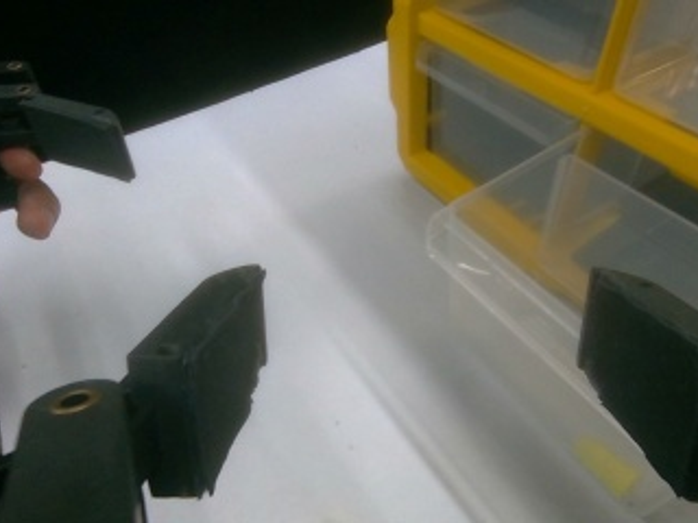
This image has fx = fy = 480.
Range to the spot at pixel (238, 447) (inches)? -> 9.1 in
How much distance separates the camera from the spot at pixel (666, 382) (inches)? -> 2.8 in
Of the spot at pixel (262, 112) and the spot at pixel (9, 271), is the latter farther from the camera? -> no
